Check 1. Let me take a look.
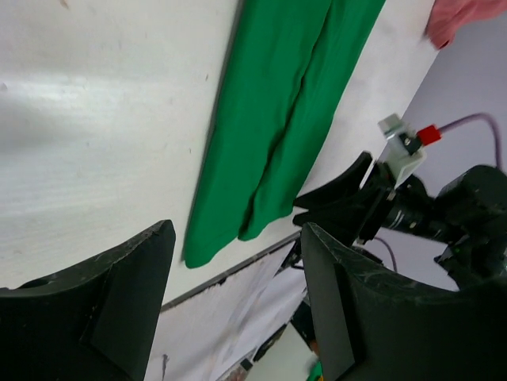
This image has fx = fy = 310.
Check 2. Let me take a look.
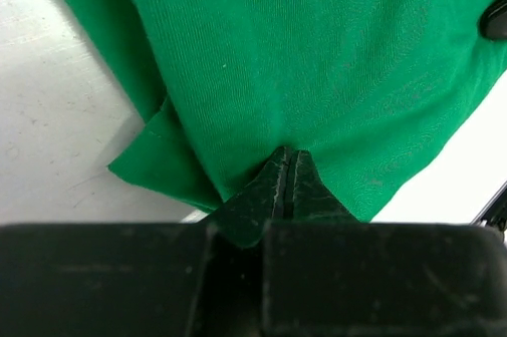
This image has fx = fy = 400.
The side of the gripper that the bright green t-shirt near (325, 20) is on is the right.
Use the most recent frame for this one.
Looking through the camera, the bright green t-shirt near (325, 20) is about 13.5 cm away.
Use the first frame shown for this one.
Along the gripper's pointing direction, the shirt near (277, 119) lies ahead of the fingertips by 16.2 cm.
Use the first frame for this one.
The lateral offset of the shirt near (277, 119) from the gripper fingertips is 3.3 cm to the right.
